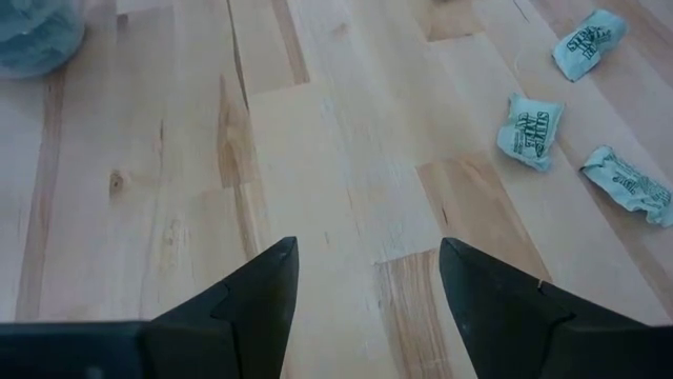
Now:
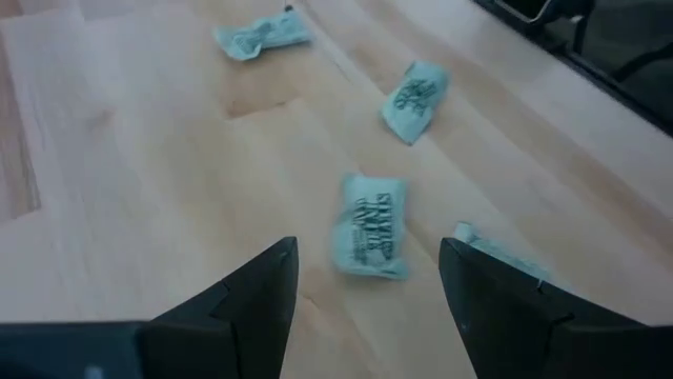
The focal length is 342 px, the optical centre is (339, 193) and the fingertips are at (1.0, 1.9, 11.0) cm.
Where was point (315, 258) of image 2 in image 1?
[484, 145]
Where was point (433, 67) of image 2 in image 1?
[613, 17]
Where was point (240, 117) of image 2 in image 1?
[436, 41]
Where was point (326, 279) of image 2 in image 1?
[489, 159]
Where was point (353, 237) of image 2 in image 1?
[515, 136]
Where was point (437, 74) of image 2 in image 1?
[615, 23]
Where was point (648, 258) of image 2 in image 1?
out of view
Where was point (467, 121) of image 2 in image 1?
[632, 68]
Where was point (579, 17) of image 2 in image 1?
out of view
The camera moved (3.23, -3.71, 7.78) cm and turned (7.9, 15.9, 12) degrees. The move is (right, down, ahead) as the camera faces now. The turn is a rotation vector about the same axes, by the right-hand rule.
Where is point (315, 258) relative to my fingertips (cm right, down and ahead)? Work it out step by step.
In image 1: (484, 145)
Lens distortion: small
Corrected for the turn = (484, 145) rotated by (-7.9, -15.9, -12) degrees = (374, 177)
Shift in y = 177 - 258 = -81 px
Pixels from centre = 177 - 193 = -16 px
Depth = (focal length · move down - pixels from centre · move ahead) / shift = (342 · (-3.71) - (-16) · 7.78) / (-81) = (-1268.82 - (-124.48)) / (-81) = -1144.34 / (-81) = 14.1 cm
Right of the camera = (x - centre x) · depth / focal length = (315 - 339) · 14.1 / 342 = -1.0 cm
Down from the camera = (y - centre y) · depth / focal length = (258 - 193) · 14.1 / 342 = 2.7 cm
From the fingertips = (right, down, depth) - fingertips = (-1.0, 2.7, 14.1) - (1.0, 1.9, 11.0) = (-2.0, 0.8, 3.1) cm
Would closing now pinch that exact spot? no
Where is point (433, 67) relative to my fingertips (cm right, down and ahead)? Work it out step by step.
In image 1: (613, 17)
Lens distortion: small, but there's too little parallax to triangulate reliably
Depth ≈ 19.9 cm
Right of the camera = (x - centre x) · depth / focal length = (433 - 339) · 19.9 / 342 = 5.5 cm
Down from the camera = (y - centre y) · depth / focal length = (67 - 193) · 19.9 / 342 = -7.3 cm
From the fingertips = (right, down, depth) - fingertips = (5.5, -7.3, 19.9) - (1.0, 1.9, 11.0) = (4.5, -9.2, 8.9) cm
Would closing now pinch that exact spot? no
